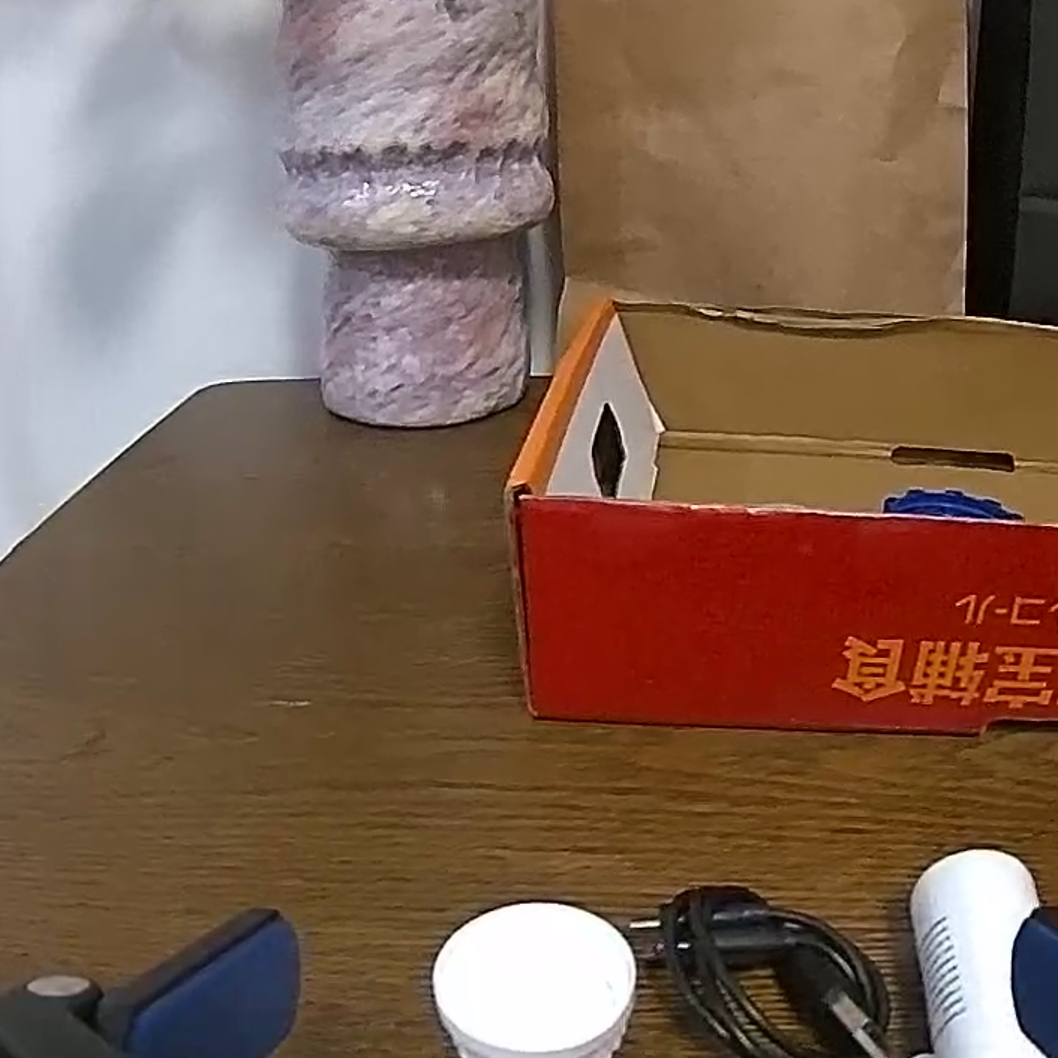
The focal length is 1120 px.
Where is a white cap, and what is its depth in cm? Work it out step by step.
Location: (534, 995)
Opposite edges: (432, 996), (634, 996)
Size in the image = 634 − 432 = 202 px
Actual size ≈ 4.1 cm
Distance from the camera = focal length × actual size ÷ size in the image = 1120 × 4.1 ÷ 202 = 22.7 cm
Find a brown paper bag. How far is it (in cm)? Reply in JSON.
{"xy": [763, 108], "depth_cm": 49.9}
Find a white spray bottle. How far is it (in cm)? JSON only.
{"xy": [980, 1022], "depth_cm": 19.8}
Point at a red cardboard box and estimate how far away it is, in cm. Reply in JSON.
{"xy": [1025, 633], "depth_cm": 29.8}
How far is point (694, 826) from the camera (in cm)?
28.8
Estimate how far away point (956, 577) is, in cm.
29.0
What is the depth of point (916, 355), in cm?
48.9
